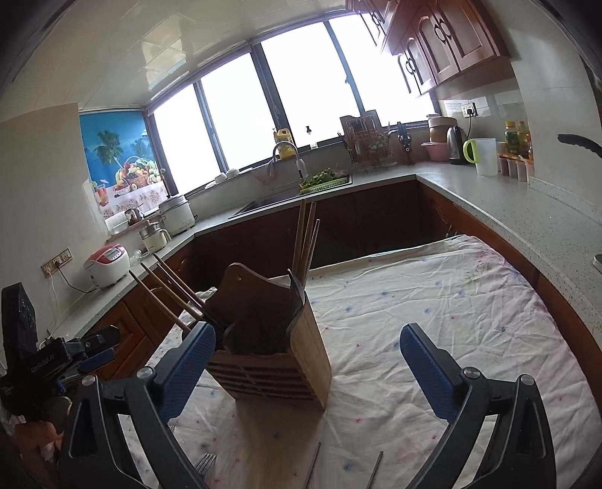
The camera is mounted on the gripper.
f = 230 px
- If I'm looking through this camera, how far away is the slatted wooden utensil holder near (274, 358)? Tell me briefly.
- It's 0.20 m away.
- Looking at this photo, is point (164, 113) farther from the camera than point (434, 156)? Yes or no?
- Yes
- If you measured from the camera, would point (476, 210) or point (232, 172) be closer? Tell me briefly.
- Point (476, 210) is nearer.
- Which has more distance from the camera: point (402, 200) or point (279, 110)? Tell me briefly.
- Point (279, 110) is further.
- Taking depth into account, what's the distance between the slatted wooden utensil holder near (274, 358) and point (218, 82)? Tell me briefly.
- Straight line: 2.36 m.
- what is distance of point (218, 82) to the camera
Tell me briefly.
- That's 1.59 m.
- need distance point (164, 113) to point (232, 172)
Tell me briefly.
- approx 1.16 m
- How far is point (402, 200) from point (476, 210)? Tell me briefly.
- The distance is about 0.66 m.
